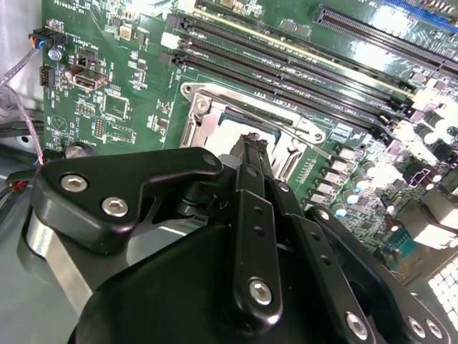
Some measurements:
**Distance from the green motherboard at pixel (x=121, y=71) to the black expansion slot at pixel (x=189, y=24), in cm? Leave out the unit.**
5.9

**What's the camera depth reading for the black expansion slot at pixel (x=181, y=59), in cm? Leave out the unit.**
16.3

